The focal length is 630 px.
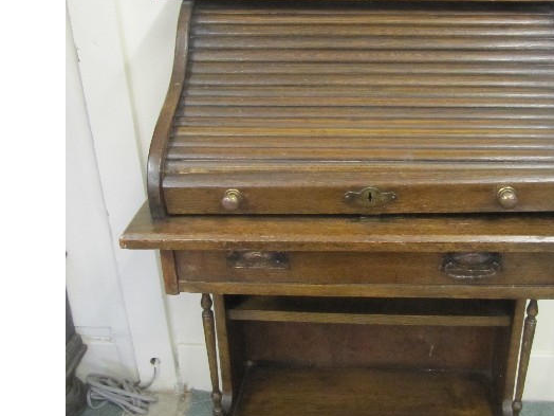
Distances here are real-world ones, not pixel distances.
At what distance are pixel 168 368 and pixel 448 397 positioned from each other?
951 mm

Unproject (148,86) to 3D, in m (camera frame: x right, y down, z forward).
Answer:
(-0.35, -0.34, 1.81)

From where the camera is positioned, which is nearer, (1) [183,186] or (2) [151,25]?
(1) [183,186]

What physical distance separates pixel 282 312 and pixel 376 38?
0.74 m

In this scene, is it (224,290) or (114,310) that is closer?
(224,290)

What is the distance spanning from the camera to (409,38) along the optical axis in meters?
1.39

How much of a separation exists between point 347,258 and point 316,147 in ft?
0.80

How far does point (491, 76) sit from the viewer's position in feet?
4.42

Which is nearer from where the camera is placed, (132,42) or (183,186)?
(183,186)

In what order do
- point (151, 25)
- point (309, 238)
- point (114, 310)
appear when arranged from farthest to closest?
1. point (114, 310)
2. point (151, 25)
3. point (309, 238)

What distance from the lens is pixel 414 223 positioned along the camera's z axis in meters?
1.26

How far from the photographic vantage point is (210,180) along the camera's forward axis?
132cm

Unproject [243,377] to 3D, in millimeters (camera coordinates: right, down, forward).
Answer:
(-104, 546, 2081)

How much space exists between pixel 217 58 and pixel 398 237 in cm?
59

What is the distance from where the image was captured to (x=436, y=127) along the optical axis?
130 cm

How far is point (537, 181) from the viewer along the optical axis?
121 cm

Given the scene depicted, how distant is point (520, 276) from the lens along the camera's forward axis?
1293 mm

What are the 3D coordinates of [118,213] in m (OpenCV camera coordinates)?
(-0.47, 0.01, 1.97)

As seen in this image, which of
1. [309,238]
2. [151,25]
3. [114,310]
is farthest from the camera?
[114,310]

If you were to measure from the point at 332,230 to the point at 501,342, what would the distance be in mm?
869

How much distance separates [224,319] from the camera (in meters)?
1.75

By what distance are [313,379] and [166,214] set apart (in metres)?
0.94

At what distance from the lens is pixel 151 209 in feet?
4.42
